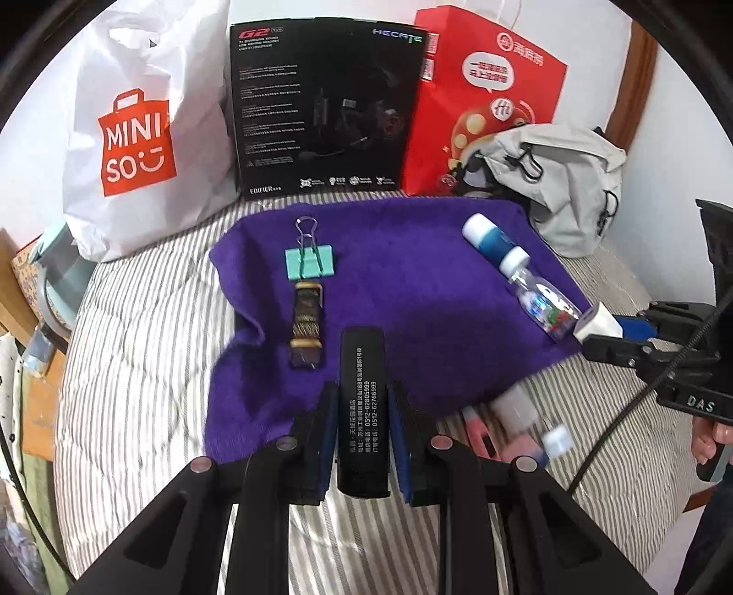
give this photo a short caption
two grippers at work over a cluttered striped bedspread.
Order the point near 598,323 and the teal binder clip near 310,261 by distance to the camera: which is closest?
point near 598,323
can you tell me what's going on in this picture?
a black gripper holds a slim dark item with printed text over a purple cloth on a striped surface, with small objects, bags and a box around it.
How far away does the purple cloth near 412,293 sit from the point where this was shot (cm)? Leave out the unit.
25
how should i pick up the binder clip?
by its wire handles, gently
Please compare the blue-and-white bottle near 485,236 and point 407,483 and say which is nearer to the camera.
point 407,483
